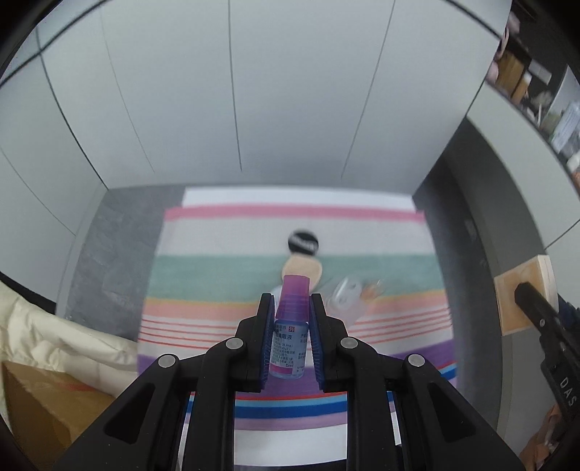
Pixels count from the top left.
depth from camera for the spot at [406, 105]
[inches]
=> Approximately 24.3 inches
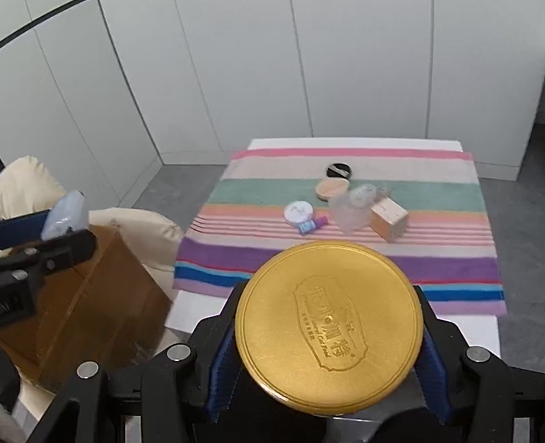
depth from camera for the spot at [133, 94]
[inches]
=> Approximately 56.3 inches
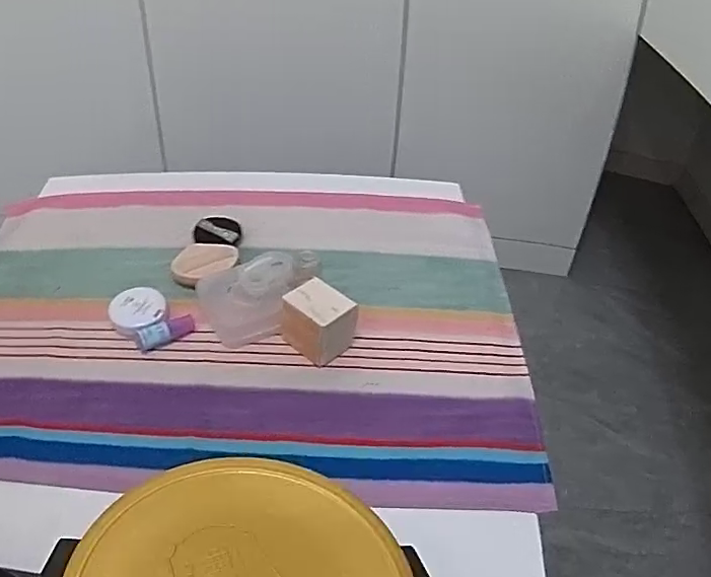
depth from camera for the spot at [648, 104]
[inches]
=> Approximately 66.9 inches
